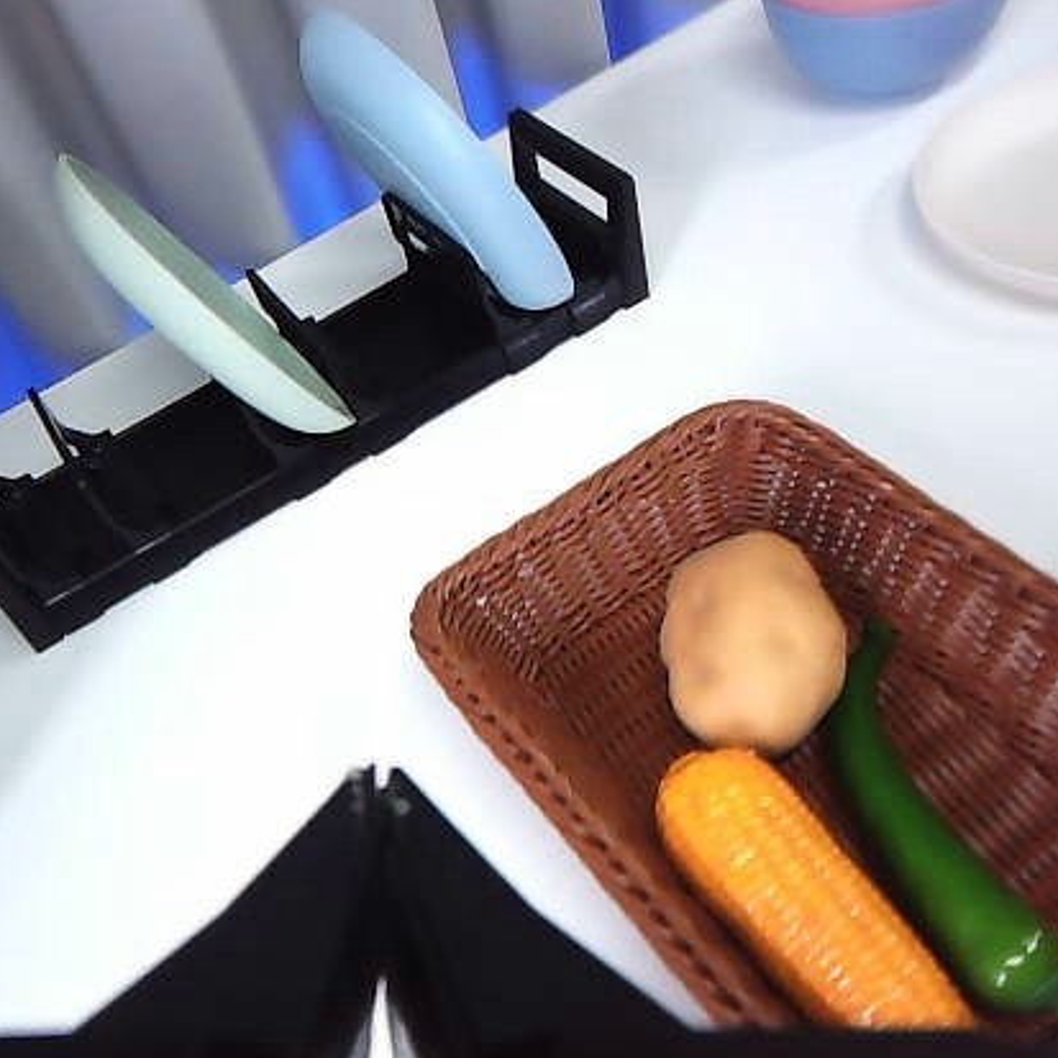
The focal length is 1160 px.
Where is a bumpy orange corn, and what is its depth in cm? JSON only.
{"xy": [805, 890], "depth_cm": 37.8}
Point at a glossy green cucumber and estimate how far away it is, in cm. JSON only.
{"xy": [933, 854], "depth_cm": 39.0}
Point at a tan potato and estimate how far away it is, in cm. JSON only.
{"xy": [754, 639], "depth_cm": 42.7}
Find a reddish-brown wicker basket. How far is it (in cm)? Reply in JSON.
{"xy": [1051, 700], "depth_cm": 42.3}
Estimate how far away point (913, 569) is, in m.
0.464
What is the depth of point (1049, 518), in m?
0.511
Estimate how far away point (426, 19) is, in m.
0.774
